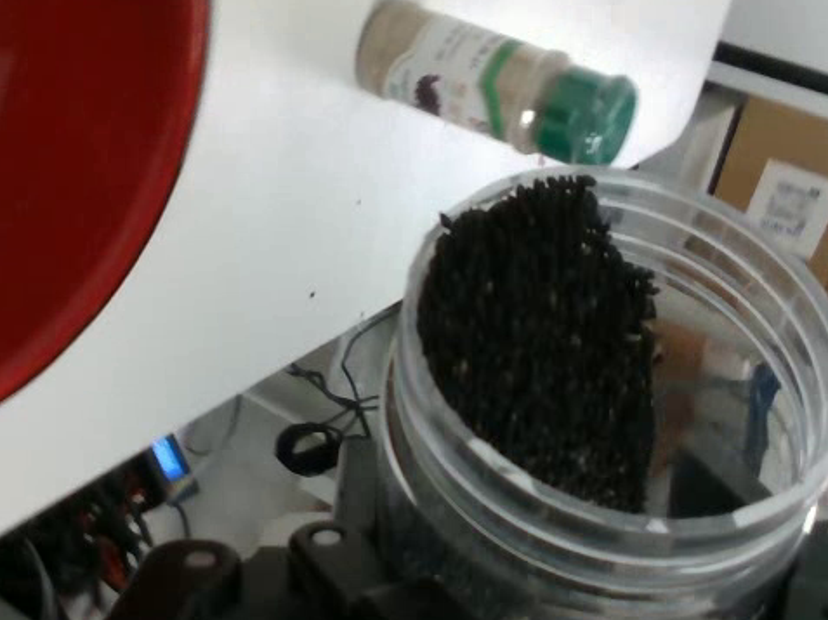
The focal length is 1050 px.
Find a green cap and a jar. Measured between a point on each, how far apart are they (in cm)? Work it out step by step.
Green cap: pixel (587, 110), depth ≈ 36.6 cm
Jar: pixel (518, 92), depth ≈ 37.7 cm
Offset across the image ≈ 2.4 cm
Depth offset = 37.7 - 36.6 = 1.1 cm
Distance = √(offset across the image² + depth offset²) = √(2.4² + 1.1²) = 2.6 cm
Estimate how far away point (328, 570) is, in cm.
13.3
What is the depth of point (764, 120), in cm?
129.6
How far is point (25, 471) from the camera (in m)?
0.349
